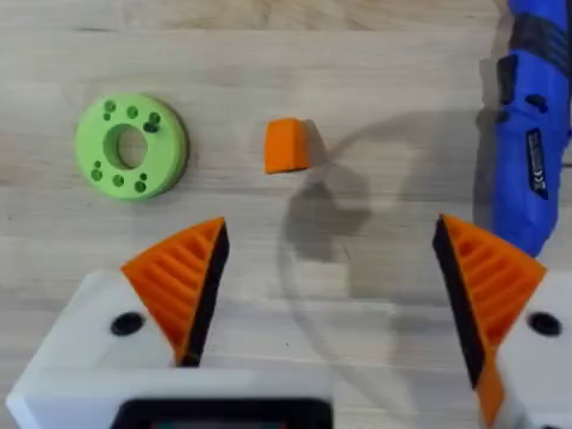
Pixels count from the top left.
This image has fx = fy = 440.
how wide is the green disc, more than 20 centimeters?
no
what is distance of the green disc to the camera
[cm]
around 35.3 centimeters
